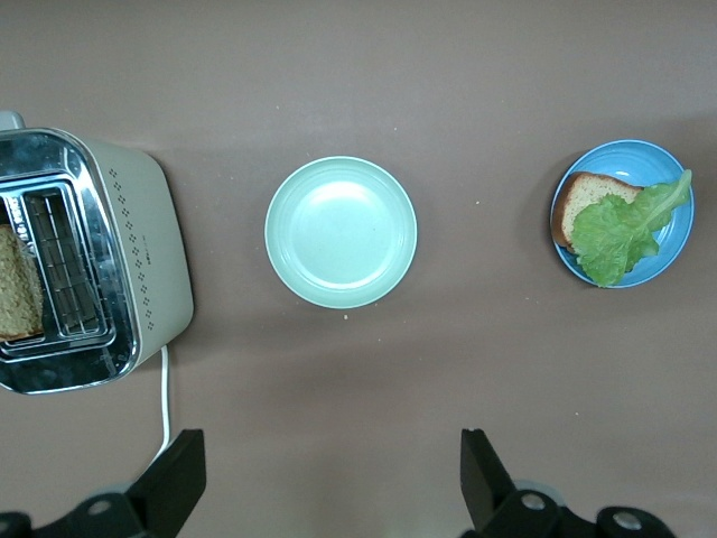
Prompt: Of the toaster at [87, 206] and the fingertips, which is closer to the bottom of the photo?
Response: the fingertips

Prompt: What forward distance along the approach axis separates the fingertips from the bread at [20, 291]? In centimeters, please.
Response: 25

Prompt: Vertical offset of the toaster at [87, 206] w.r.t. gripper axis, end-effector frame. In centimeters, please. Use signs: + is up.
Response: 10

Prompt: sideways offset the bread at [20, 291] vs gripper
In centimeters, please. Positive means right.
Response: -31

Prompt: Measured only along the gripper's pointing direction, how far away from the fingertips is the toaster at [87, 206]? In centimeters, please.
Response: 24

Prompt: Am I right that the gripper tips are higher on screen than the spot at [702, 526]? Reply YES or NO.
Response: YES

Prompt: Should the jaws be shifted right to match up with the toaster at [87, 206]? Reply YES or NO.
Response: NO

